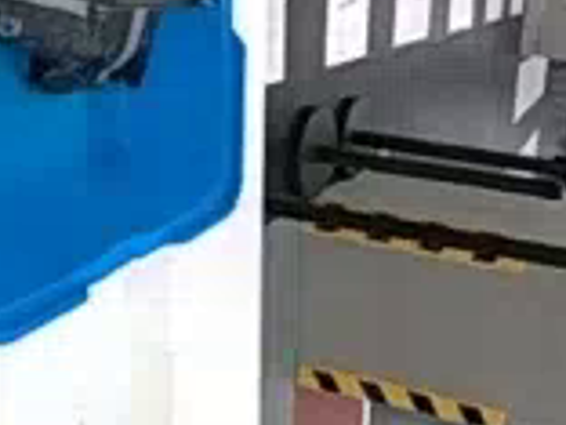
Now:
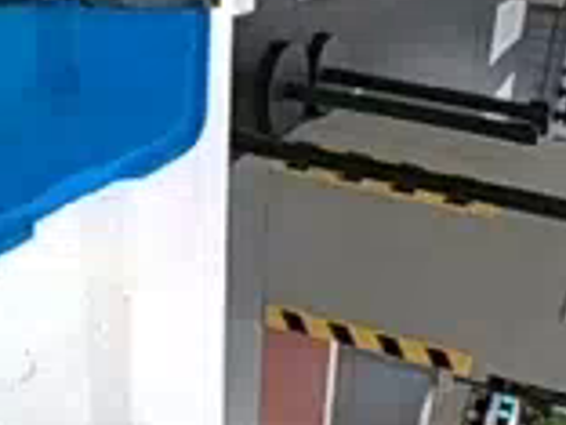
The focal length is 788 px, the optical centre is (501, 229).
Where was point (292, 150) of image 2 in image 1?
[321, 212]
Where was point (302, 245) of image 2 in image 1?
[334, 305]
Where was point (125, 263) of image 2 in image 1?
[169, 323]
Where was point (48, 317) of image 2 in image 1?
[99, 375]
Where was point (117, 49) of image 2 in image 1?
[163, 123]
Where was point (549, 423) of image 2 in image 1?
out of view
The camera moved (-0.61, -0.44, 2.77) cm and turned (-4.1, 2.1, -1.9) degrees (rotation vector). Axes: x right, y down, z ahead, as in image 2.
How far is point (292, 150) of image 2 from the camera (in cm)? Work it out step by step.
In image 1: (321, 212)
Lens distortion: small
With the camera's turn undone = (321, 212) rotated by (4.1, -2.1, 1.9) degrees = (291, 148)
Shift in y = 148 - 150 = -2 px, too small to triangulate
Depth by eye ≈ 185.3 cm
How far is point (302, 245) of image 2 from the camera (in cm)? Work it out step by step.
In image 1: (334, 305)
Lens distortion: small
With the camera's turn undone = (334, 305) rotated by (4.1, -2.1, 1.9) degrees = (303, 243)
Shift in y = 243 - 245 = -2 px, too small to triangulate
Depth by eye ≈ 278.9 cm
